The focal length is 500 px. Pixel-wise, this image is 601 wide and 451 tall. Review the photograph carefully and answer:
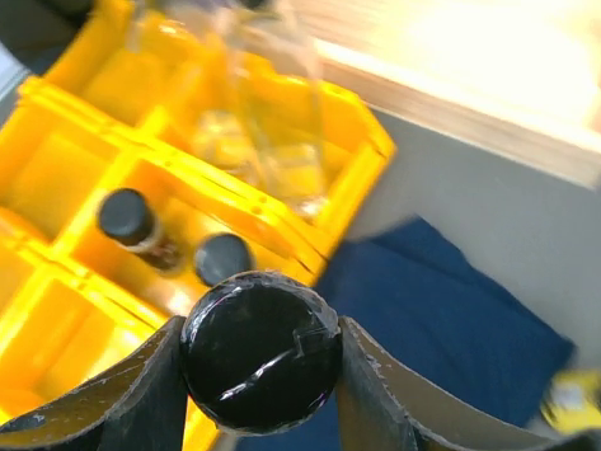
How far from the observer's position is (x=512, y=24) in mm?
512

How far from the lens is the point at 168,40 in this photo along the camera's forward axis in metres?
0.479

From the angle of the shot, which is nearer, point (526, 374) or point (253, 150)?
point (526, 374)

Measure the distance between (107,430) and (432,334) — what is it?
345mm

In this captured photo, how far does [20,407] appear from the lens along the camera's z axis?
0.374 meters

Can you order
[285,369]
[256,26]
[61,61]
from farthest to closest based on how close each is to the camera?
[61,61], [256,26], [285,369]

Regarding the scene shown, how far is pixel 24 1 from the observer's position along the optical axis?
42.1 centimetres

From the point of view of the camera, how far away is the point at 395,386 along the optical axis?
91mm

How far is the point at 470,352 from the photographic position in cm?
37.9

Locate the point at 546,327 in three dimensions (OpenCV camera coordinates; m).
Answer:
(0.192, 0.079, 0.390)

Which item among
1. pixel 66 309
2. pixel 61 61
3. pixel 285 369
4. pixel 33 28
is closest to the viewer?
pixel 285 369

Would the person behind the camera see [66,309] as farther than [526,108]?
No

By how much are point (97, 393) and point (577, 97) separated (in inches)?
20.05

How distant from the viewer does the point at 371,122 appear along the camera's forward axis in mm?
428

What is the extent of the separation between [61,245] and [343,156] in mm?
260

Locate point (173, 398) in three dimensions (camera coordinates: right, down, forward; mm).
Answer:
(-28, 39, 107)

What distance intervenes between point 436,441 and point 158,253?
14.47 inches

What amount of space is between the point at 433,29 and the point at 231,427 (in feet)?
1.621

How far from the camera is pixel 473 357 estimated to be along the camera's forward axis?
37.7 cm

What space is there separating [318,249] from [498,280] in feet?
0.511

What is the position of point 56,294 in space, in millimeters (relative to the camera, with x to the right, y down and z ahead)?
(-199, 56, 392)

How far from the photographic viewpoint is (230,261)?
1.115ft

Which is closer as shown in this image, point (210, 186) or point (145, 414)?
point (145, 414)
